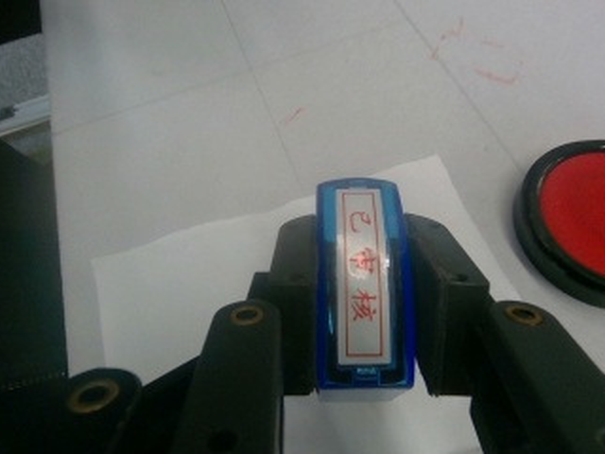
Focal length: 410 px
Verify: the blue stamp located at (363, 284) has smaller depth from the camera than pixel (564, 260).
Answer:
yes
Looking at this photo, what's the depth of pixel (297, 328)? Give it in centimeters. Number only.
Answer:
7.8
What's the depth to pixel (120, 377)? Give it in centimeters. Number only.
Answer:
6.2
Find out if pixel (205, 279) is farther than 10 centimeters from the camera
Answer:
yes
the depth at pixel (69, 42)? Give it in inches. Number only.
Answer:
9.6
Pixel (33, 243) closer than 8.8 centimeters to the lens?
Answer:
no
